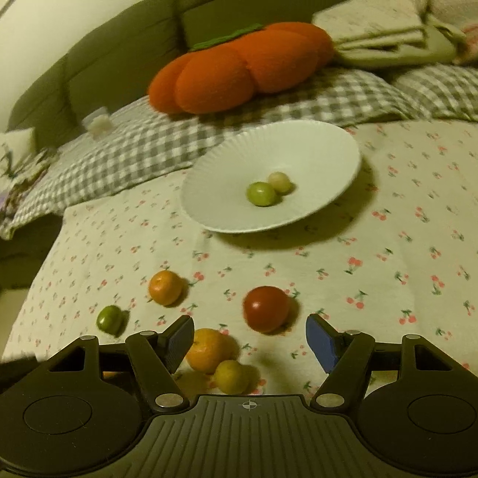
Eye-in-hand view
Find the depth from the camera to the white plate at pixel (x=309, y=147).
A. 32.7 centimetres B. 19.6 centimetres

A

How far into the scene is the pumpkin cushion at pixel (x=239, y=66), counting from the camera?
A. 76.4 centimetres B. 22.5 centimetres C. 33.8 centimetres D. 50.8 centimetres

C

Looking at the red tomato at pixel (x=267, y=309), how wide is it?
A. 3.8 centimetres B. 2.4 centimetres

A

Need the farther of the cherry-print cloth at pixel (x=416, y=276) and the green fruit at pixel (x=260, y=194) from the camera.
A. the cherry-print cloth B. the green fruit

B

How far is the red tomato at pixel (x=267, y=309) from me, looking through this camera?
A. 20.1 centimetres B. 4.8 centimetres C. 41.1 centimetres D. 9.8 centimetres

A

